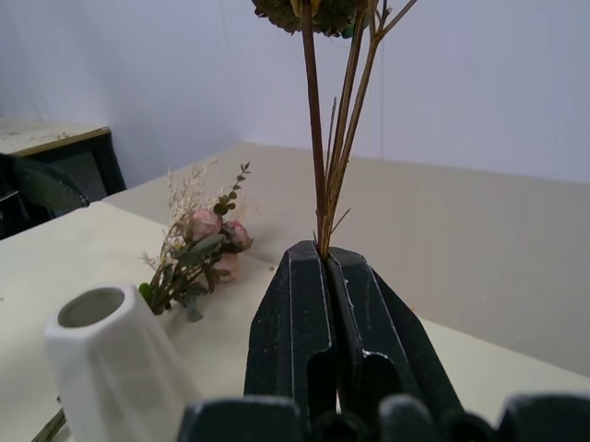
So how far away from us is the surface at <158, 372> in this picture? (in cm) 18.7 centimetres
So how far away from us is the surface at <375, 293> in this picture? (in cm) 7.1 centimetres
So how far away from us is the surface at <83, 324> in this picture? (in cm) 18.4 centimetres
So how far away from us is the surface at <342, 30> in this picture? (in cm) 10.5 centimetres
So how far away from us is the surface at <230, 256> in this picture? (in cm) 41.1 centimetres
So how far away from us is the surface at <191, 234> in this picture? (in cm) 37.1 centimetres
